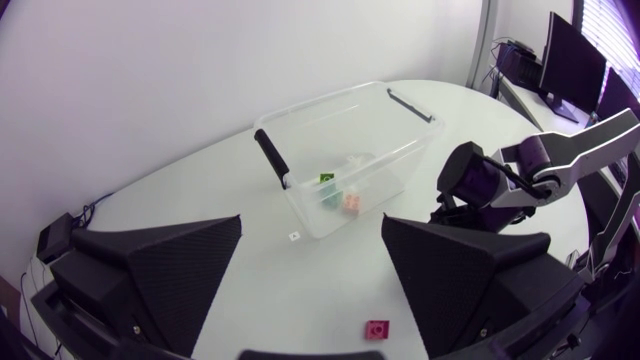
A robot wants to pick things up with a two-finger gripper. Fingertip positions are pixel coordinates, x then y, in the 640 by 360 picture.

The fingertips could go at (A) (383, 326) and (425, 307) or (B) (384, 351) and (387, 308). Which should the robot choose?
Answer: B

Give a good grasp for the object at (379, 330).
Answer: [[358, 329], [393, 329]]

